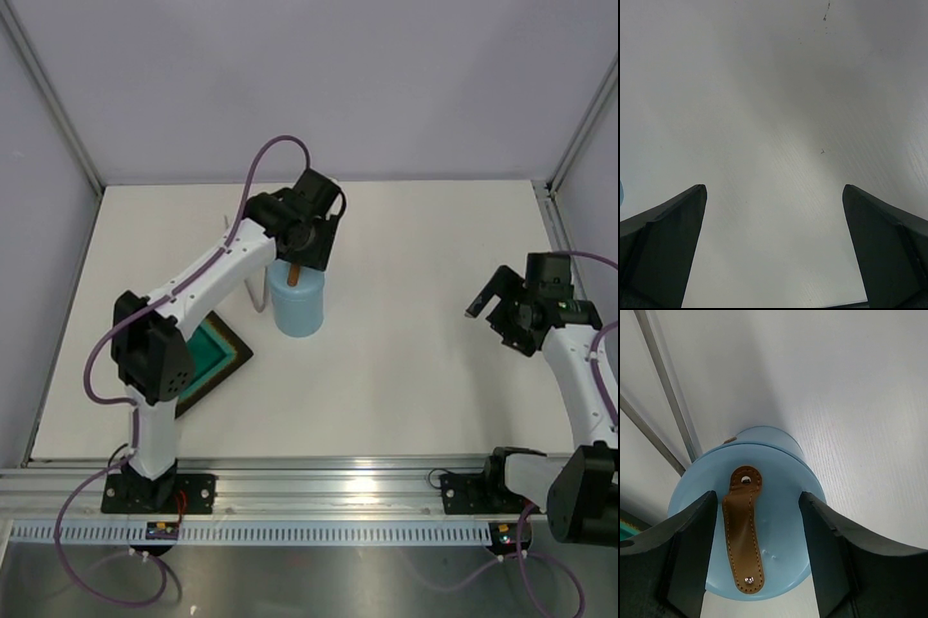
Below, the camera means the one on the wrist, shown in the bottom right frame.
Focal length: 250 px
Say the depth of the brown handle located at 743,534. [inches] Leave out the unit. 5.9
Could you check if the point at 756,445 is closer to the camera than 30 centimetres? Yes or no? Yes.
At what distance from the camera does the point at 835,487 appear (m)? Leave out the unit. 0.320
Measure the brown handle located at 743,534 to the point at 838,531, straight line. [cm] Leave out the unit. 7.7
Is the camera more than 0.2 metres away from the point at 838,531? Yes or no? No.
